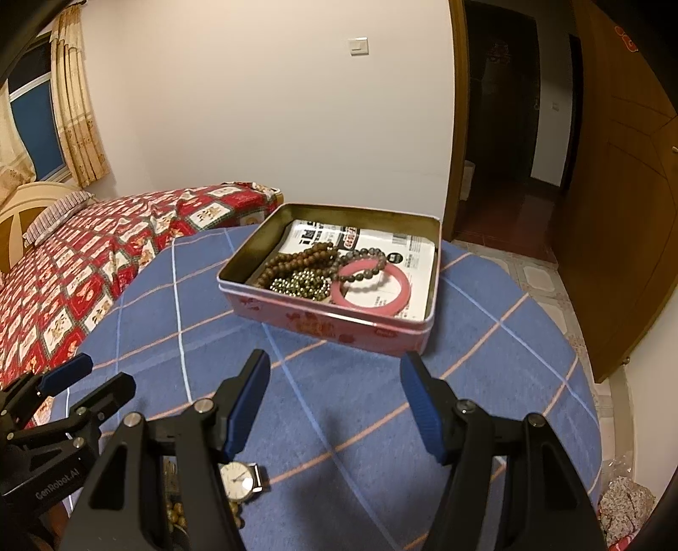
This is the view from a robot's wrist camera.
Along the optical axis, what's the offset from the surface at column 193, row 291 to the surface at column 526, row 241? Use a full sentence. From the camera, the surface at column 526, row 241 is more distant than the surface at column 193, row 291 by 103.0cm.
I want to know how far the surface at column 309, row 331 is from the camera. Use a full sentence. In camera coordinates, the surface at column 309, row 331 has a depth of 22.2cm.
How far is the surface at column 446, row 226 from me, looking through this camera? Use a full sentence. Seen from the camera, the surface at column 446, row 226 lies at a depth of 129.8cm.
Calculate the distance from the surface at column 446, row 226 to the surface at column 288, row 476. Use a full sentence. As the crow flies, the surface at column 446, row 226 to the surface at column 288, row 476 is 141.6cm.
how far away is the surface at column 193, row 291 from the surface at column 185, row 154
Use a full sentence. Measured in 3D, the distance from the surface at column 185, row 154 to the surface at column 193, row 291 is 182.2cm.
